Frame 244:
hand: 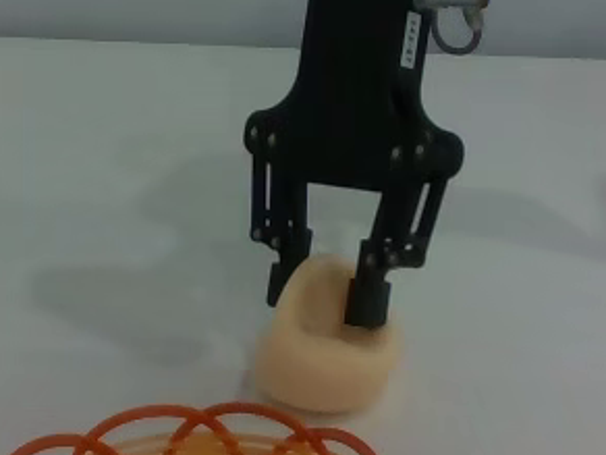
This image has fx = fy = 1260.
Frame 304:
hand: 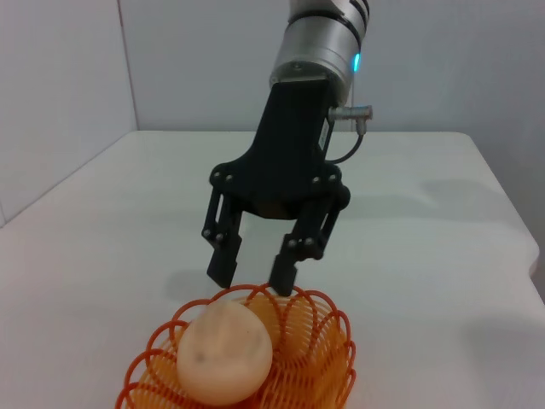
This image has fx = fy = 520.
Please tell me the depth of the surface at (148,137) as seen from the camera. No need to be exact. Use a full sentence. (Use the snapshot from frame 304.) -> Along the camera's viewing axis, the surface at (148,137) is 911 millimetres out.
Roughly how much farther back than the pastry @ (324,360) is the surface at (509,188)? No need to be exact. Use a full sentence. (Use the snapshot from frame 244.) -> Seen from the camera, the surface at (509,188) lies further off than the pastry @ (324,360) by about 228 millimetres.
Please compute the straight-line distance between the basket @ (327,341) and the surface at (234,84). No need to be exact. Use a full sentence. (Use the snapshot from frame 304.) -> A straight line from the basket @ (327,341) to the surface at (234,84) would be 612 millimetres long.
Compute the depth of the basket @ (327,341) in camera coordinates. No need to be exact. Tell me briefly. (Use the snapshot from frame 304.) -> The basket @ (327,341) appears at a camera distance of 374 millimetres.
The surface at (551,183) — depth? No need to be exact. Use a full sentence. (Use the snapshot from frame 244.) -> The estimated depth of the surface at (551,183) from the camera is 721 millimetres.
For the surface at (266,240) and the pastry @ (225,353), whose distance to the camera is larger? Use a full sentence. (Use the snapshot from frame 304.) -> From the camera's viewpoint, the farther of the surface at (266,240) and the pastry @ (225,353) is the surface at (266,240).
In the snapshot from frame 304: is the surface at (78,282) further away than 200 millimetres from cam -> Yes.
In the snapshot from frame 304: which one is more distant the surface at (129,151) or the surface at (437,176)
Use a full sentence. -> Checking the surface at (129,151) against the surface at (437,176), the farther from the camera turns out to be the surface at (129,151).
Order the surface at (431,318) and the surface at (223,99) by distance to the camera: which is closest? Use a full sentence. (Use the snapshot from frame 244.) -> In the comparison between the surface at (431,318) and the surface at (223,99), the closer to the camera is the surface at (431,318).
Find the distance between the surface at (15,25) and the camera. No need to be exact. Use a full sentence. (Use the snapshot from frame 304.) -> The camera is separated from the surface at (15,25) by 612 millimetres.
